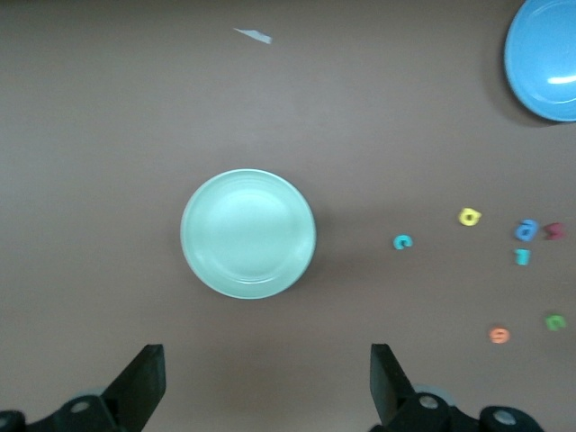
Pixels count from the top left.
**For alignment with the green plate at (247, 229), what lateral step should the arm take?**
Measured left/right from the fingertips, the green plate at (247, 229) sits 5.7 cm left.

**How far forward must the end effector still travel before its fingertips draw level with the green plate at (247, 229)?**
The gripper's remaining advance to be level with the green plate at (247, 229) is 37.5 cm.

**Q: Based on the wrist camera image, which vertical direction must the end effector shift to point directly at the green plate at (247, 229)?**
In the wrist camera frame, the gripper points at the green plate at (247, 229) by going up.

